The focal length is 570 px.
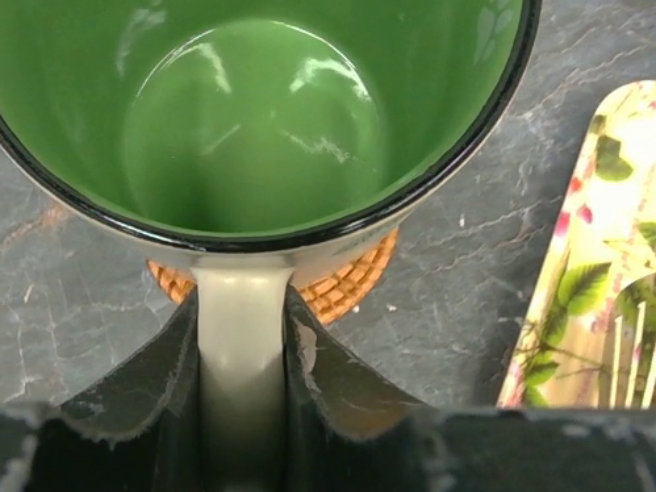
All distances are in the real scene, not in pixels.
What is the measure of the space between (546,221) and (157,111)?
6.20 inches

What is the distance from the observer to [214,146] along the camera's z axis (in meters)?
0.169

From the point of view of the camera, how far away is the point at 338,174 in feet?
0.550

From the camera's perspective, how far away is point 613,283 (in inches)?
8.92

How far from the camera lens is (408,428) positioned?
0.036 m

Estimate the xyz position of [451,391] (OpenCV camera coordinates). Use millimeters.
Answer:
(44, 53, 218)

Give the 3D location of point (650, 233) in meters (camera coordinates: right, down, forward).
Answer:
(0.121, -0.005, 0.233)

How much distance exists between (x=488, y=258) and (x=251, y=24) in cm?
12.7

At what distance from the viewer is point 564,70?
0.258m

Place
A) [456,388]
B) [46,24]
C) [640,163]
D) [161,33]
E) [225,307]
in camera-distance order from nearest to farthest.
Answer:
[225,307] → [46,24] → [161,33] → [456,388] → [640,163]

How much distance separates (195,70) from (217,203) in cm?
4.3

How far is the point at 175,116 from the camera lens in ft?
0.551

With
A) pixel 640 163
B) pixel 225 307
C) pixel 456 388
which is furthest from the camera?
pixel 640 163

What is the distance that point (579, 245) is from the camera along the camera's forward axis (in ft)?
0.759

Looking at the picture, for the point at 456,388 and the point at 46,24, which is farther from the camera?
the point at 456,388

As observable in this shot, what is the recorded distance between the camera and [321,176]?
0.168 m

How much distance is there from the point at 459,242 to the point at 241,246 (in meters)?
0.153

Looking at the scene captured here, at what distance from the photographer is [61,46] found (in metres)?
0.131

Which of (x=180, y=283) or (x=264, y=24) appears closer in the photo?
(x=264, y=24)

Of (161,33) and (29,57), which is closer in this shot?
(29,57)

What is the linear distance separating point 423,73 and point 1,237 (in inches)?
7.58

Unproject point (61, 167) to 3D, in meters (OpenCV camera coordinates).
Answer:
(-0.052, -0.015, 0.105)

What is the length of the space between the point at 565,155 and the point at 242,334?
192 mm
